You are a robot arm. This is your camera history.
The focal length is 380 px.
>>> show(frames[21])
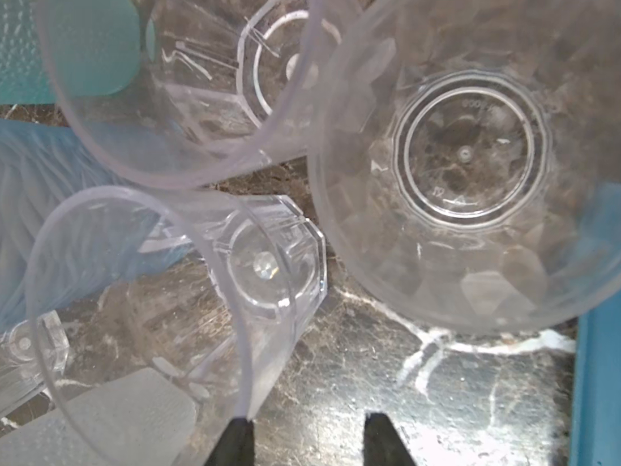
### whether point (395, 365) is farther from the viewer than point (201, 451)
Yes.

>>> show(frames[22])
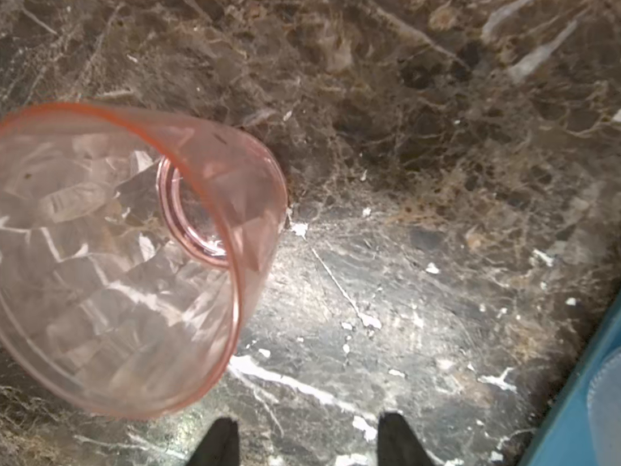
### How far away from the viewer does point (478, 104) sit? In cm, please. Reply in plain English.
Estimated at 13.3 cm.

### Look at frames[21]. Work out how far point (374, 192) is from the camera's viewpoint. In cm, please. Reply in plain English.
16.6 cm.

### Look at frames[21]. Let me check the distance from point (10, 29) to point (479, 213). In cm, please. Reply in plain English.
About 19.0 cm, straight-line.

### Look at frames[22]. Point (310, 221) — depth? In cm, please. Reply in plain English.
It's 15.7 cm away.

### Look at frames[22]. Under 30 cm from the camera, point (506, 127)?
Yes.

